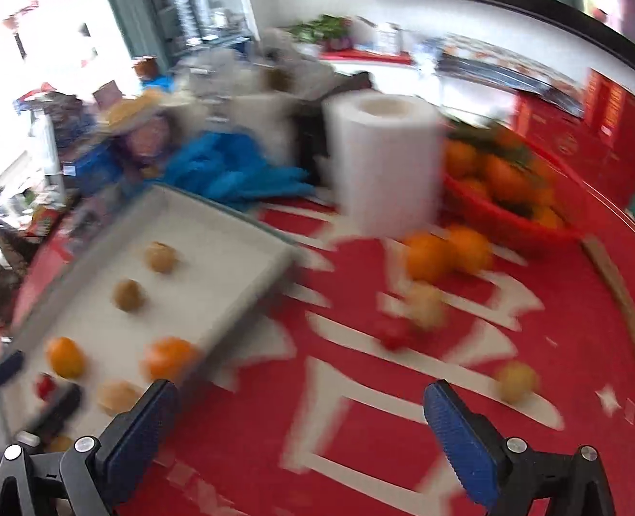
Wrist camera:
**So how far away from us is the spot at pixel (268, 325) in this picture? [cm] Answer in a sentence.**
The estimated depth of the spot at pixel (268, 325) from the camera is 19.5cm.

**Length of the straight line joining the spot at pixel (442, 277) and the spot at pixel (99, 280)? [cm] Answer in a sentence.**
distance from the spot at pixel (442, 277) to the spot at pixel (99, 280) is roughly 31.8cm

**Which object has the greater depth, the spot at pixel (442, 277) or the spot at pixel (99, 280)? Answer in a sentence.**
As for the spot at pixel (442, 277) and the spot at pixel (99, 280), the farther away is the spot at pixel (99, 280).

**Find the distance between the spot at pixel (290, 220) and the camera. [cm] Answer in a sentence.**
From the viewpoint of this photo, the spot at pixel (290, 220) is 26.4cm away.

**distance from camera to the spot at pixel (252, 352)? [cm] Answer in a sentence.**
The distance from the camera to the spot at pixel (252, 352) is 18.3cm.

